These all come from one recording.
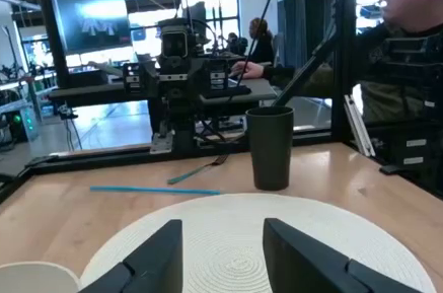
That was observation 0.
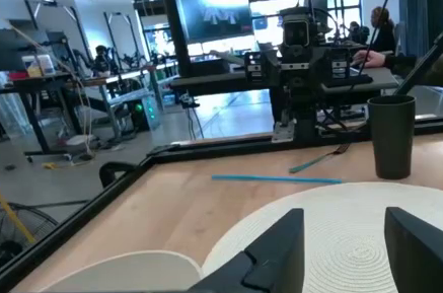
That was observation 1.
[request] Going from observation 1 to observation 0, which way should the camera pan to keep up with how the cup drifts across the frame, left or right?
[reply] Left.
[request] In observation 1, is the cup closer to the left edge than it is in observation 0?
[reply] No.
